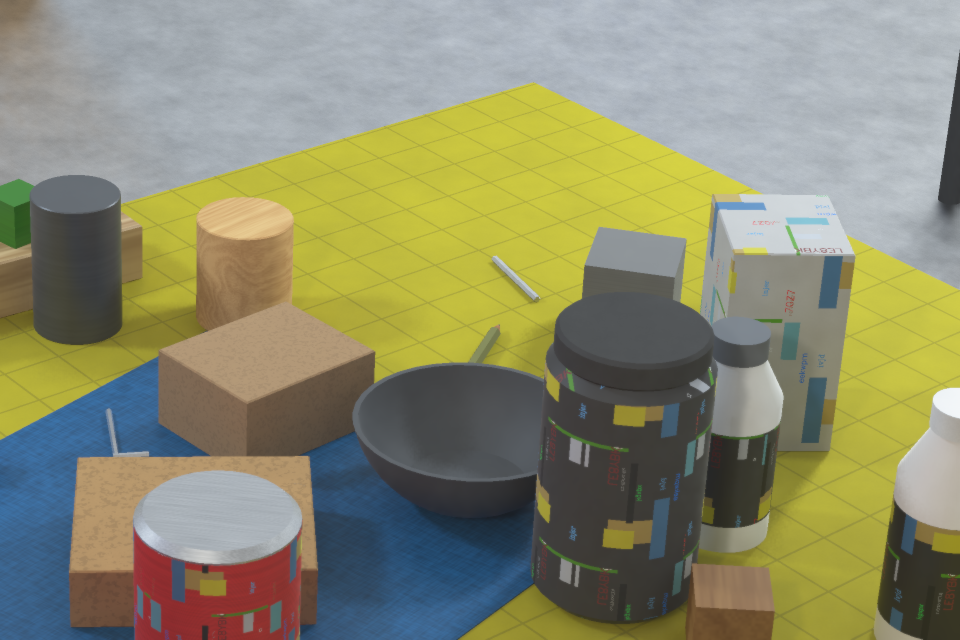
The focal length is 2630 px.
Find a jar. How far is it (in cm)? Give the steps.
Location: (623, 456)
Opposite edges: (612, 623), (636, 292)
Size in pixels = √((636 - 612)² + (623 - 292)²) = 332 px
Physical size ≈ 16.1 cm
Depth = focal length · physical size / size in pixels = 2630 · 16.1 / 332 = 127.5 cm
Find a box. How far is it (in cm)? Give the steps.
Location: (263, 385)
Opposite edges: (158, 381), (373, 377)
Size in pixels = √((373 - 158)² + (381 - 377)²) = 215 px
Physical size ≈ 11.6 cm
Depth = focal length · physical size / size in pixels = 2630 · 11.6 / 215 = 141.9 cm
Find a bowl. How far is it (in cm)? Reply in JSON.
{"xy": [455, 436], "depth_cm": 141.7}
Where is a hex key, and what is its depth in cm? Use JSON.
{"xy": [114, 439], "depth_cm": 140.9}
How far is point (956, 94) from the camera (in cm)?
311.6
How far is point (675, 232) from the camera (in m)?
1.68
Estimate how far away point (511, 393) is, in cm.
141.8
